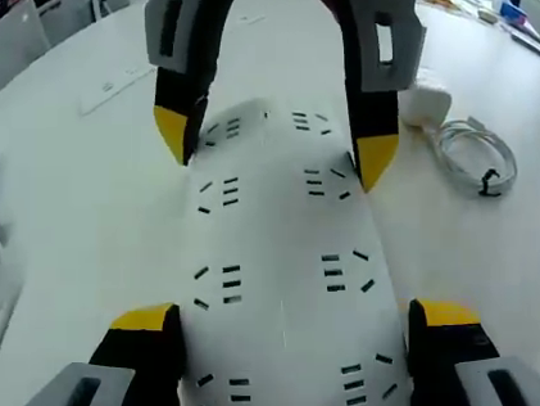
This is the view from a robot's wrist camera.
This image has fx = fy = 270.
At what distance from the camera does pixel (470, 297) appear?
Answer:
The camera is 4.5 inches from pixel (470, 297).
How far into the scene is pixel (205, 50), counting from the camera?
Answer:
Roughly 4.3 inches from the viewpoint.
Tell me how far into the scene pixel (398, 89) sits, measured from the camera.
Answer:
3.9 inches.
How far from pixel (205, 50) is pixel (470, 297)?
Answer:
Somewhere around 7.4 inches.
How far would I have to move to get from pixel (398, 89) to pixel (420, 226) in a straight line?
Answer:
~3.4 inches
